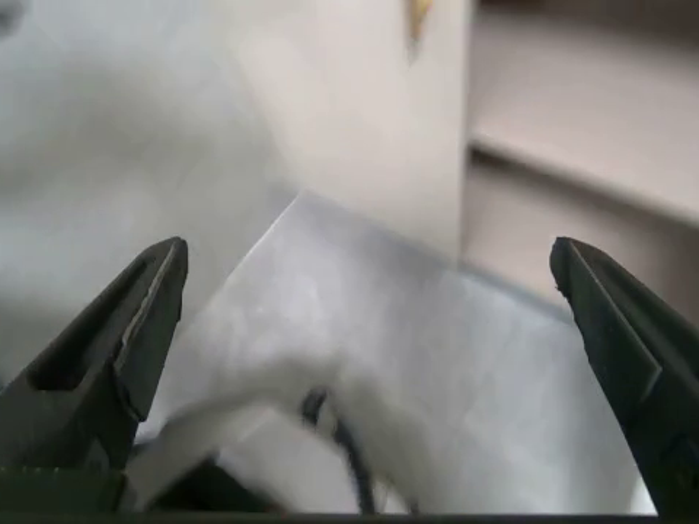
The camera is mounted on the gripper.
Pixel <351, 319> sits 94.9 cm from the camera.
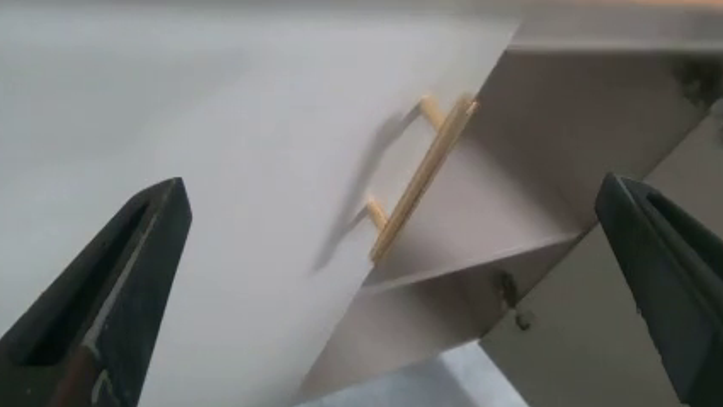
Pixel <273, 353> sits 47.9 cm from the camera.
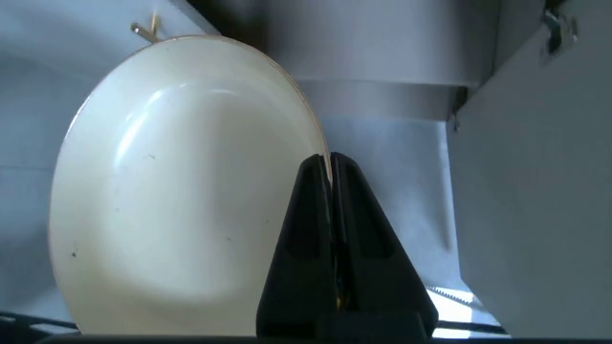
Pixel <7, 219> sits 57.6 cm from the camera.
